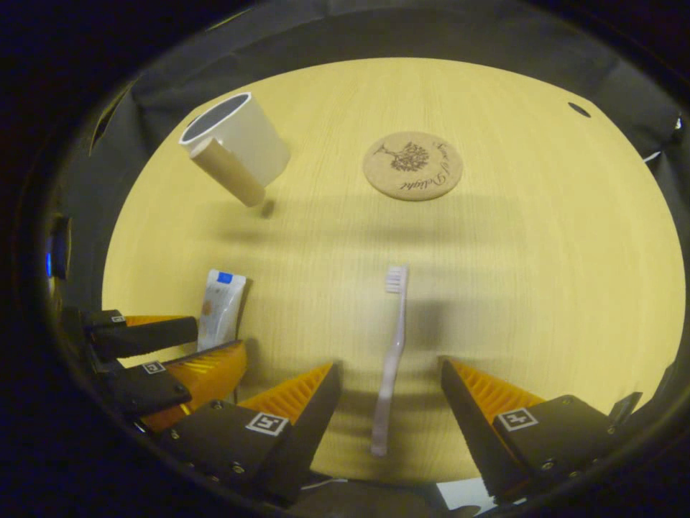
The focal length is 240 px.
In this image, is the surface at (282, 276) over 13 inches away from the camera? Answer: no
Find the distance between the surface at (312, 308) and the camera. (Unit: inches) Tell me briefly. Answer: About 6.8 inches from the camera.
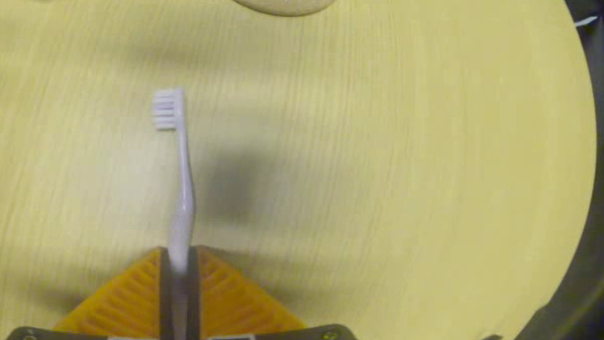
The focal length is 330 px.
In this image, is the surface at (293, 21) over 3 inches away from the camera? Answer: yes
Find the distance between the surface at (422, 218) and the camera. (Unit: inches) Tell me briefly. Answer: About 7.5 inches from the camera.
